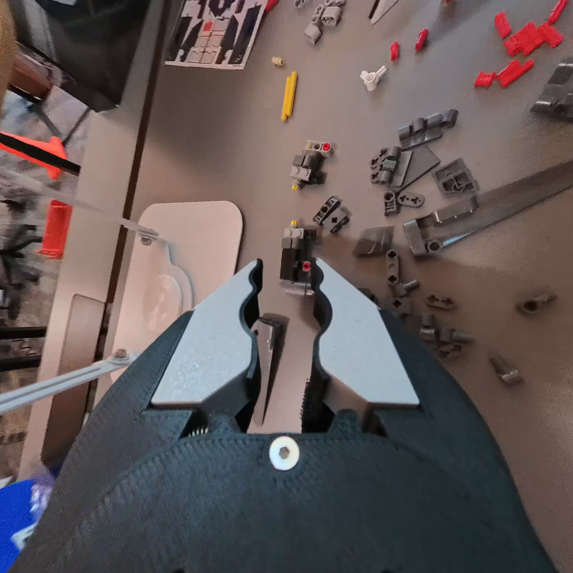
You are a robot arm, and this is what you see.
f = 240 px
Input: Assess if the yellow axle near (289, 96) is at a larger distance from the camera than the grey desk near (217, 149).
[a] No
[b] Yes
Output: [a]
Input: Guess how far pixel (77, 169) is from the lens.
[a] 2798mm
[b] 1490mm
Output: [b]
Input: At what distance from the camera does pixel (220, 434) appear?
[a] 52mm
[b] 80mm
Output: [a]
Input: Please tell me the depth of pixel (352, 444) as seen from the camera.
[a] 106mm
[b] 50mm
[c] 11mm
[d] 24mm
Output: [b]
